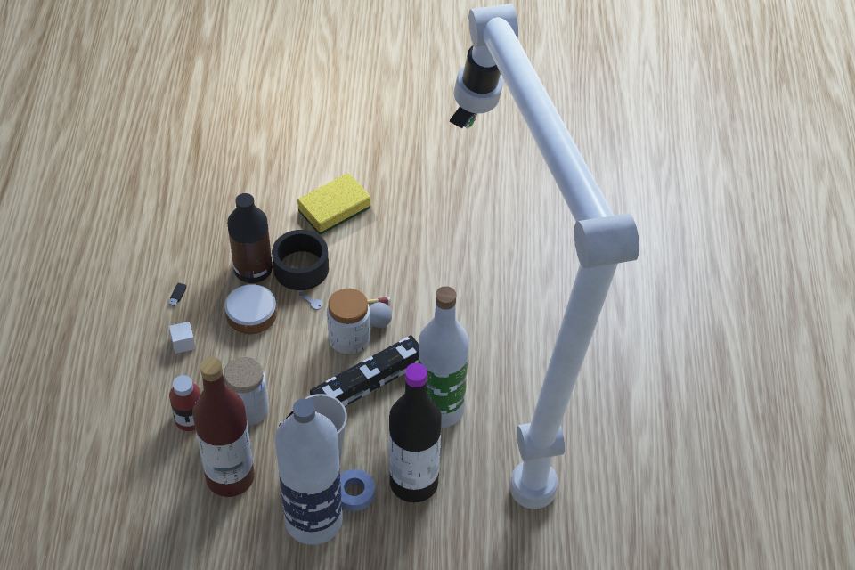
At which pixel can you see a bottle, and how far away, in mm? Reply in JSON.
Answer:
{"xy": [223, 434], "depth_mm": 2132}

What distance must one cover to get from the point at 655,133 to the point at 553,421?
88.2 cm

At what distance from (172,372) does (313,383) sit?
23.1cm

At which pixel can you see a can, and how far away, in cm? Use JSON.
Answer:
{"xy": [250, 309], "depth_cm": 245.0}

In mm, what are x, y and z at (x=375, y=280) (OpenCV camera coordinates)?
(-89, -8, 2537)

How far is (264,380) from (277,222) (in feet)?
1.33

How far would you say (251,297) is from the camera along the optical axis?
8.091 feet

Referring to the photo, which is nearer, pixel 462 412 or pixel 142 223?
pixel 462 412

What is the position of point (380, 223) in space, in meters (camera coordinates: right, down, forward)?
(-0.083, -0.109, 2.615)

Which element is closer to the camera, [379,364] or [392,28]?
[379,364]

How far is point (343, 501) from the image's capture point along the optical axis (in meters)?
2.25

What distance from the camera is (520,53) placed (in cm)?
197.5

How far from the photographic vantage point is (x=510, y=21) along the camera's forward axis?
206.4cm

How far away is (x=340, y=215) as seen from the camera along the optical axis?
2.59 metres

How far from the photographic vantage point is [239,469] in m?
2.22

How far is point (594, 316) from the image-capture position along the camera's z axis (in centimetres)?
177.3

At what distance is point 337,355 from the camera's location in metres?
2.44

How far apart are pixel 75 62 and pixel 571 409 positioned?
3.934 ft

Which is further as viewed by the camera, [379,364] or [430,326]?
[379,364]
